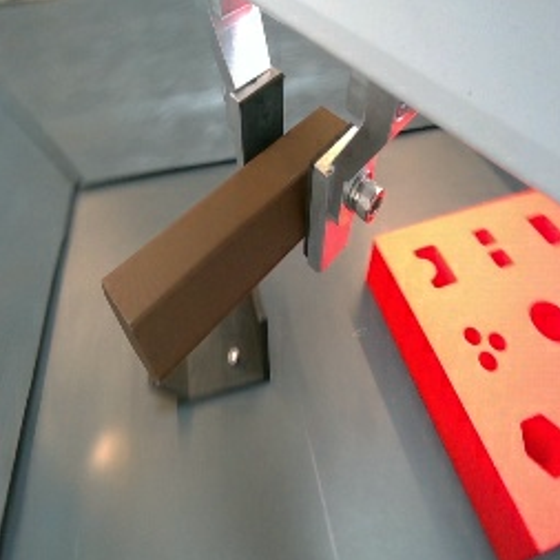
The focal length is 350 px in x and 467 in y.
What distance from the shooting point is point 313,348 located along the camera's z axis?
0.353m

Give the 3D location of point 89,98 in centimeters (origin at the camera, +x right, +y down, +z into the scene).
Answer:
(-27.3, -19.5, 48.7)

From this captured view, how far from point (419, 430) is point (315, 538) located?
0.384 feet

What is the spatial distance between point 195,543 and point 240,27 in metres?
0.267

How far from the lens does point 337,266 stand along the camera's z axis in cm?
41.1

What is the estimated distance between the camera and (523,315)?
1.012ft

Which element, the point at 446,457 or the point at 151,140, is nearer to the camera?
the point at 446,457

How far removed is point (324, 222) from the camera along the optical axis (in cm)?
12.4

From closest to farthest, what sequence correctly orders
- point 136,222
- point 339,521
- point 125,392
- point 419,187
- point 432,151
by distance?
1. point 339,521
2. point 125,392
3. point 136,222
4. point 419,187
5. point 432,151

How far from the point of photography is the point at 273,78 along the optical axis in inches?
5.04

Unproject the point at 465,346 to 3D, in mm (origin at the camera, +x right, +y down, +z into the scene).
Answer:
(157, 42, 293)

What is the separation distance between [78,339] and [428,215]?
17.07 inches

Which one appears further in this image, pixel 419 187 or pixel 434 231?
pixel 419 187

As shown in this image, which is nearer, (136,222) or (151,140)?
(136,222)

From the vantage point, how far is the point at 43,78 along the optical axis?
0.479 m

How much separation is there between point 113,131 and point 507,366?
0.520 metres

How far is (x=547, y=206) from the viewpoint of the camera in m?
0.383

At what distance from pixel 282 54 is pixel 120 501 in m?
0.483

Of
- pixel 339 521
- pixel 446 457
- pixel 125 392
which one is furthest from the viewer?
pixel 125 392

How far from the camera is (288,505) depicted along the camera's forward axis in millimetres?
276

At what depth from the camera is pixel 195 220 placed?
0.369 ft

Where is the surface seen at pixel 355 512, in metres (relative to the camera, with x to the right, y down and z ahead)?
(0.060, 0.139, 0.274)

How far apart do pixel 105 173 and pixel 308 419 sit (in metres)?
0.391
